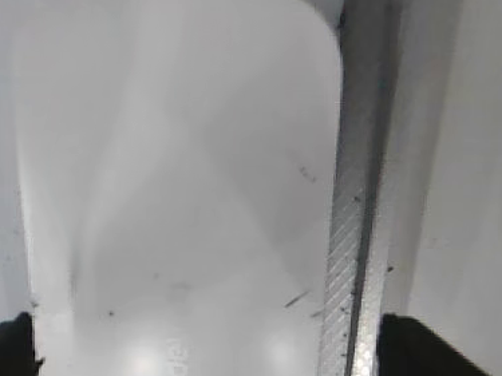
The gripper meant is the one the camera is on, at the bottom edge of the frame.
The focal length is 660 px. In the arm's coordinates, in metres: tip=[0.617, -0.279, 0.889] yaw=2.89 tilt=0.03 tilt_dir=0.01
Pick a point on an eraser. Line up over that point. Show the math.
Eraser: at (180, 291)
Spot straight below the gripper: (203, 314)
Offset right in the image: about -0.004 m
Offset up in the image: about 0.005 m
Image right, in the arm's axes = (cos(yaw), sin(yaw)) = (cos(2.89), sin(2.89)) = (-0.969, 0.249)
Image up, in the arm's axes = (-sin(yaw), cos(yaw)) = (-0.249, -0.969)
Move = offset right * image right + offset up * image up = -0.004 * (-0.969, 0.249) + 0.005 * (-0.249, -0.969) = (0.003, -0.006) m
New position = tip + move = (0.617, -0.279) + (0.003, -0.006) = (0.620, -0.285) m
Distance to move = sqrt(0.003^2 + (-0.006)^2) = 0.007 m
Lined up already (within 0.02 m)? 0.007 < 0.02, so yes
